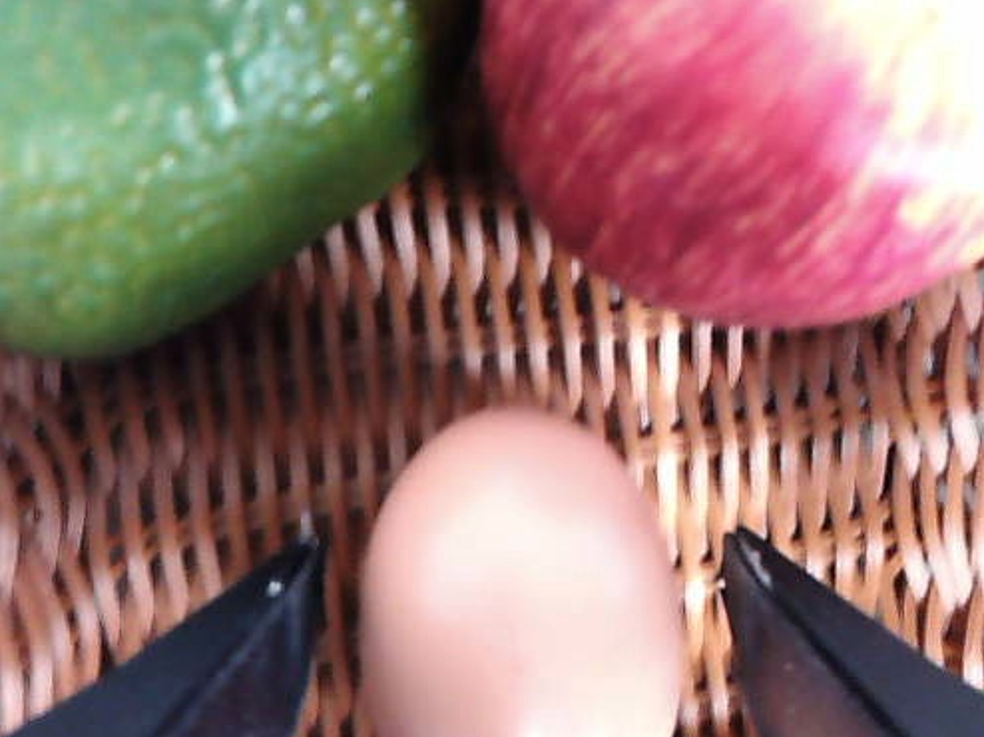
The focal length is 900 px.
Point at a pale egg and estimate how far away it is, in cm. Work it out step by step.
Pixel: (518, 622)
Endpoints: (361, 614), (680, 614)
Apparent size = 680 − 361 = 319 px
Actual size ≈ 4.1 cm
Distance from the camera = focal length × actual size ÷ apparent size = 900 × 4.1 ÷ 319 = 11.6 cm
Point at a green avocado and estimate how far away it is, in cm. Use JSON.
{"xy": [132, 86], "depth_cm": 8.5}
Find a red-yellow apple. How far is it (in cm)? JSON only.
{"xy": [807, 64], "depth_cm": 7.2}
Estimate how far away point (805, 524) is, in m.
0.15
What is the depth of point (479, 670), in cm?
10.7
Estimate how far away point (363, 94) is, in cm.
9.7
